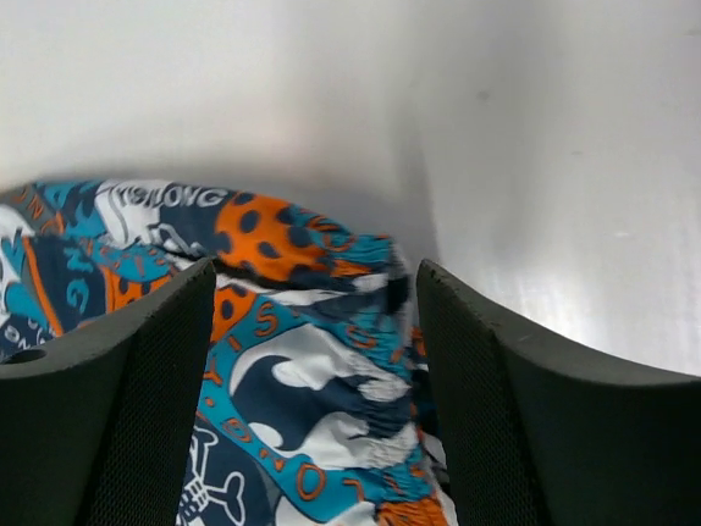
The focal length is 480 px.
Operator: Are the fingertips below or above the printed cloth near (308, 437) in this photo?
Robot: above
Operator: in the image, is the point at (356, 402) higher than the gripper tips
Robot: no
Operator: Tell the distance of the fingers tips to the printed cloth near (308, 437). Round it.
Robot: 11 centimeters
